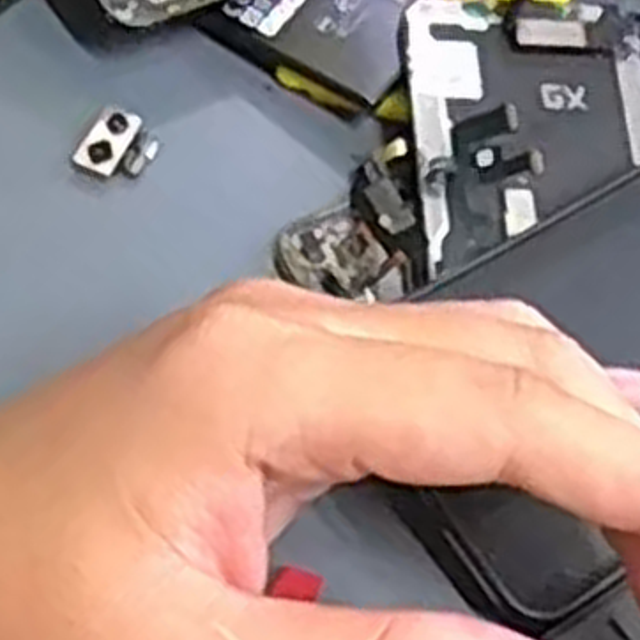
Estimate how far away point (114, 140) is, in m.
0.340
